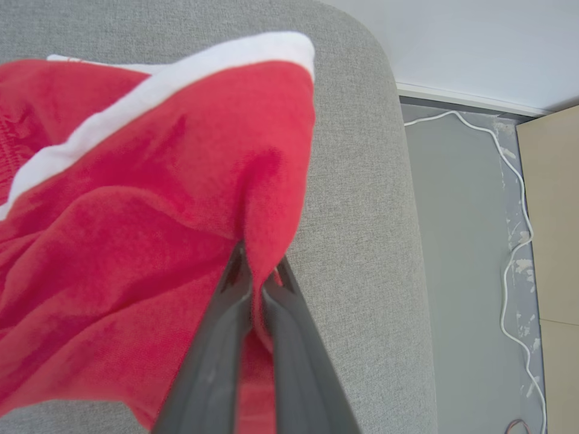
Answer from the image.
larger camera distance pixel x=384, y=391 or the red garment at x=123, y=241	pixel x=384, y=391
viewer distance to pixel x=332, y=226 (cm)	23.3
farther target (pixel x=369, y=209, pixel x=492, y=297)	pixel x=492, y=297
camera depth of pixel x=19, y=296 (cm)	13.7
Euclidean pixel x=332, y=226–the red garment at x=123, y=241 (cm)	14.7
farther object (pixel x=400, y=372 | pixel x=107, y=169)	pixel x=400, y=372
